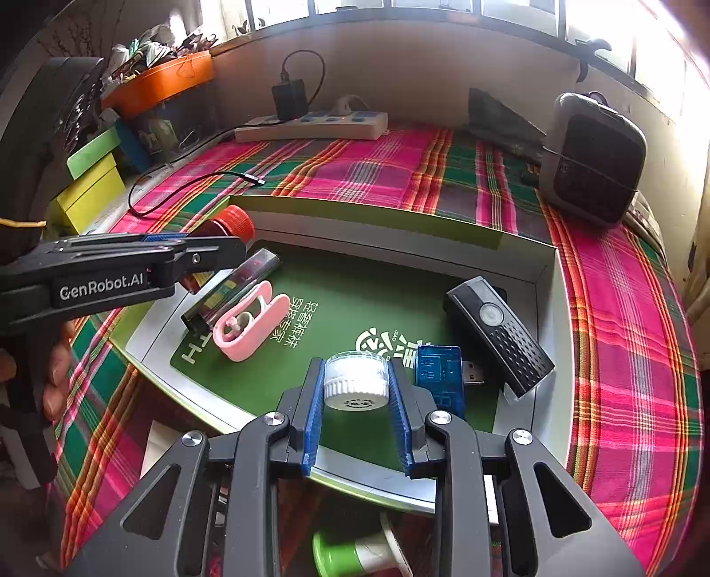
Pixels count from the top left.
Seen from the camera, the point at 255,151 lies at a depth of 35.5 cm.
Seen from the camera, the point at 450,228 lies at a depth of 15.3 cm.
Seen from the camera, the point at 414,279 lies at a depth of 16.9 cm.
